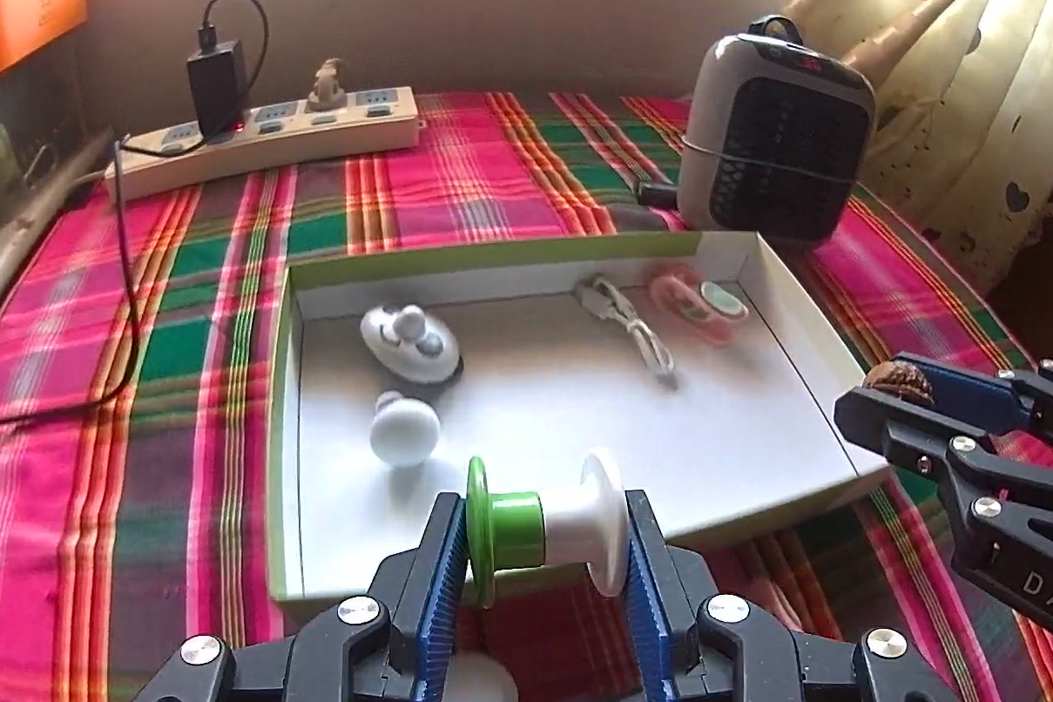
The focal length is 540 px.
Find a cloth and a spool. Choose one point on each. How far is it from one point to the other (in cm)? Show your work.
Cloth: at (96, 542), depth: about 15.1 cm
Spool: at (584, 523), depth: about 10.3 cm
Offset in the image plane: about 18.8 cm
Depth offset = 15.1 - 10.3 = 4.8 cm
Straight-line distance = sqrt(offset in the image plane^2 + depth offset^2) = sqrt(18.8^2 + 4.8^2) = 19.4 cm
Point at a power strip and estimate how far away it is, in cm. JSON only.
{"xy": [285, 133], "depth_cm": 32.6}
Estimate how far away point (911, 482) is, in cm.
21.3
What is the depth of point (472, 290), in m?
0.248
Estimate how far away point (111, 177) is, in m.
0.286
